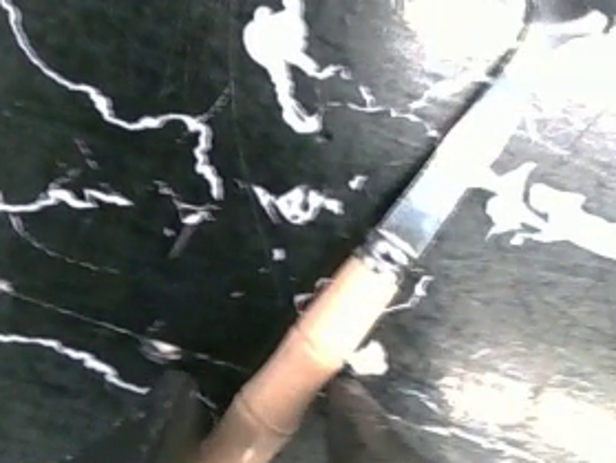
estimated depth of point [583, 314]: 5.8 in.
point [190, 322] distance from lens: 5.8 in.
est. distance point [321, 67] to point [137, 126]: 1.2 in.
